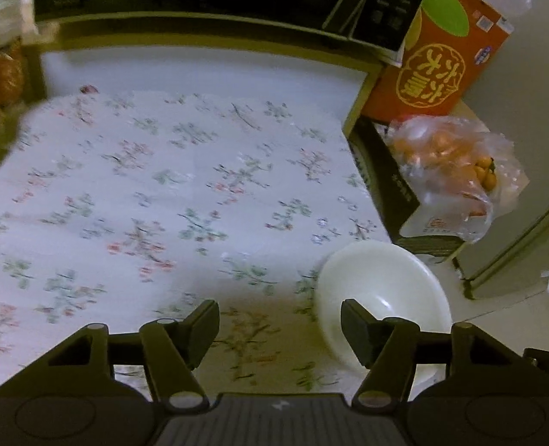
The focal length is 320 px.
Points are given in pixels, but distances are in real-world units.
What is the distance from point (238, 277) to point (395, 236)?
1.443 ft

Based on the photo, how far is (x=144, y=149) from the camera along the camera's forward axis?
307 millimetres

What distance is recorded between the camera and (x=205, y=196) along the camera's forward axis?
0.289 metres

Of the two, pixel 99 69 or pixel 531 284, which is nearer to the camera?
pixel 99 69

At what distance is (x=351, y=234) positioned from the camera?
301mm

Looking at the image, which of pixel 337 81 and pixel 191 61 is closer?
pixel 191 61

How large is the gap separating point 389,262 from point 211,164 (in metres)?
0.195

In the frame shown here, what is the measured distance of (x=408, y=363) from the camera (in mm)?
71

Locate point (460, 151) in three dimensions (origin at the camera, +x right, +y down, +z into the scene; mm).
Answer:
(357, -141, 531)

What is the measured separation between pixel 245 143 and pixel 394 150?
0.330 meters

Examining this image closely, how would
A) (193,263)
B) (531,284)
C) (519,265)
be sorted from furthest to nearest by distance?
1. (531,284)
2. (519,265)
3. (193,263)

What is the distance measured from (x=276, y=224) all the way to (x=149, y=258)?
11.5 cm

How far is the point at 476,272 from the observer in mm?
671

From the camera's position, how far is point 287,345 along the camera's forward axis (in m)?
0.223

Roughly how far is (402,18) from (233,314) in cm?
37.9

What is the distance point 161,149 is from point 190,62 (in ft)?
0.461

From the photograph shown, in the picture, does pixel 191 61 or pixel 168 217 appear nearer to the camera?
pixel 168 217

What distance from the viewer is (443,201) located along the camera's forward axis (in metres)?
0.487

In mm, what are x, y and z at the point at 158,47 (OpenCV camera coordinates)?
(-146, -221, 341)

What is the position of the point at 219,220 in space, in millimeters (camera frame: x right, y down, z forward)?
(-48, -2, 277)

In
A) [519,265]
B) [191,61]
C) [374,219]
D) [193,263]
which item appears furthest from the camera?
[519,265]

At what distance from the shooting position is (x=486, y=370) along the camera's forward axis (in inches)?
2.36

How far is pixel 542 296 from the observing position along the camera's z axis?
798 mm
